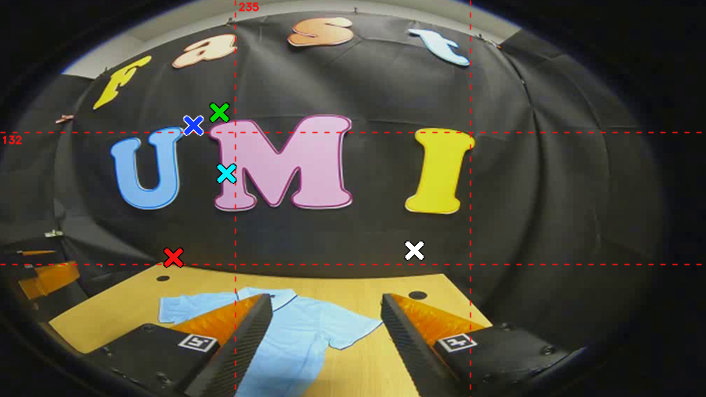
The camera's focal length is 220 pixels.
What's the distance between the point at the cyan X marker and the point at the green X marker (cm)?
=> About 20.5 cm
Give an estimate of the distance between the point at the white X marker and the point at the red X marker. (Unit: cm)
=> About 87.2 cm
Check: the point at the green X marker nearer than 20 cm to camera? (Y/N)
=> N
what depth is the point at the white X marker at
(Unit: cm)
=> About 65.5 cm
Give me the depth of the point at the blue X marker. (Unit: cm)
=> About 44.8 cm
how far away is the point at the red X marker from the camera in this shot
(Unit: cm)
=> About 53.9 cm
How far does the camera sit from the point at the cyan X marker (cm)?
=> About 50.6 cm
